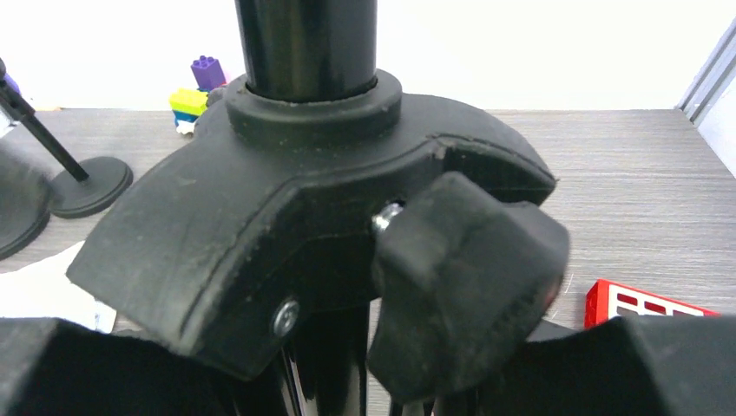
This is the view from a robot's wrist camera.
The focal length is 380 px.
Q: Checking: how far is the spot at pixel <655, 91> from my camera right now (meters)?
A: about 0.57 meters
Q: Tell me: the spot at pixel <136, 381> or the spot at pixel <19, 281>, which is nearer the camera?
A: the spot at pixel <136, 381>
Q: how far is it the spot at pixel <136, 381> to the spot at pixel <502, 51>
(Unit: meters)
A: about 0.61 meters
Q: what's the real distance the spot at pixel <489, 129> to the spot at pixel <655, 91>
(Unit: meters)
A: about 0.67 meters
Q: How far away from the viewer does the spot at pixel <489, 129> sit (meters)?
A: about 0.08 meters
